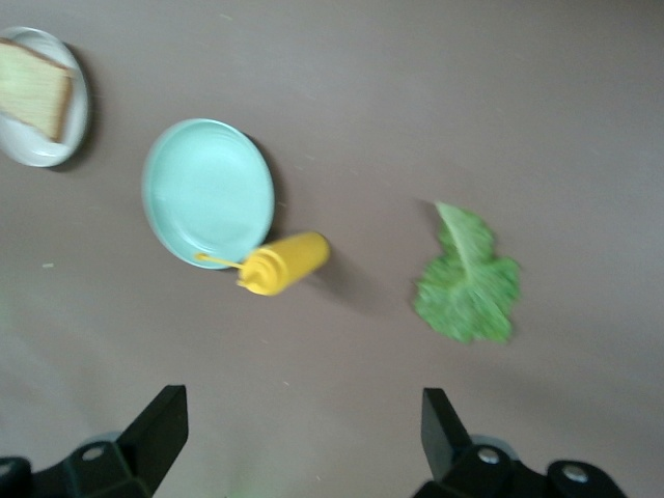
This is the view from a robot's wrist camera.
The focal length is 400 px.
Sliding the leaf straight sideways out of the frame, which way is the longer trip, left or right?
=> left
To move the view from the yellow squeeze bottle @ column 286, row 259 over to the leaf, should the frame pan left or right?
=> right
